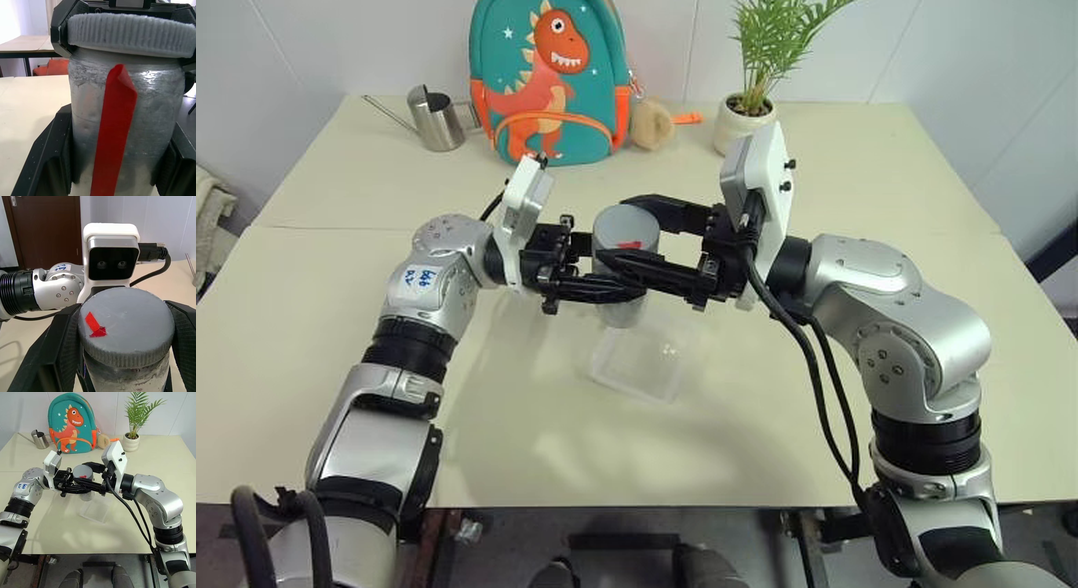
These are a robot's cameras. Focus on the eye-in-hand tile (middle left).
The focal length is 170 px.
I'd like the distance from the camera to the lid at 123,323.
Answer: 8.0 centimeters
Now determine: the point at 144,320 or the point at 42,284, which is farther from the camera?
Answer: The point at 42,284
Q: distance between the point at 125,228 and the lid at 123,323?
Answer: 9.1 centimeters
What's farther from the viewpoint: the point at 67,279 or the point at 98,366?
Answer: The point at 67,279
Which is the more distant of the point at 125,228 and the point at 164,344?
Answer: The point at 125,228
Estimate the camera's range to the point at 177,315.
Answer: 8.2 centimeters
